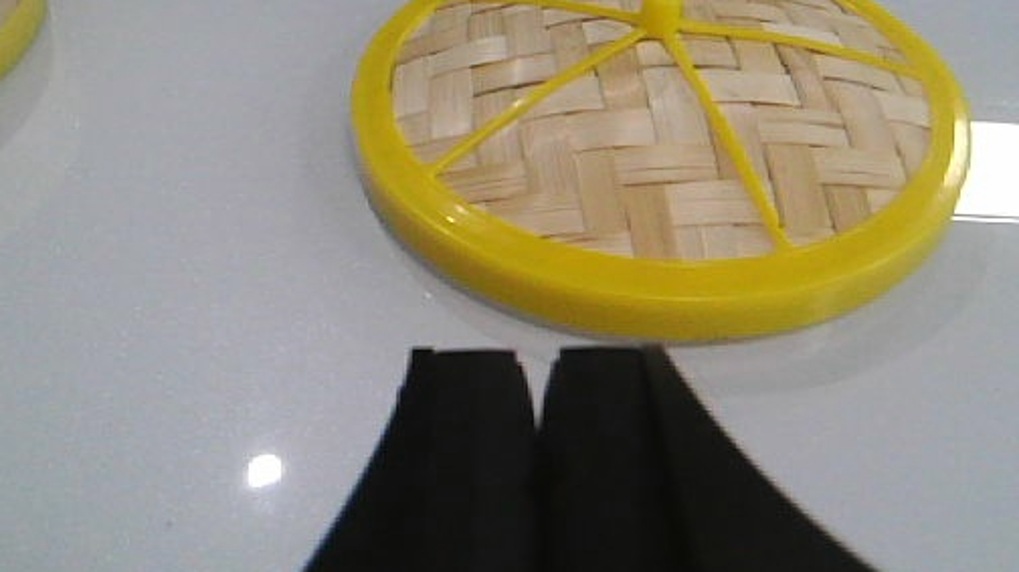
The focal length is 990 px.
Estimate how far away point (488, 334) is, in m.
0.297
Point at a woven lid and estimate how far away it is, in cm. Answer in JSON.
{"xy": [658, 130], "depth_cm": 32.2}
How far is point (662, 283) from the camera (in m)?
0.288
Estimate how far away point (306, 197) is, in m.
0.344
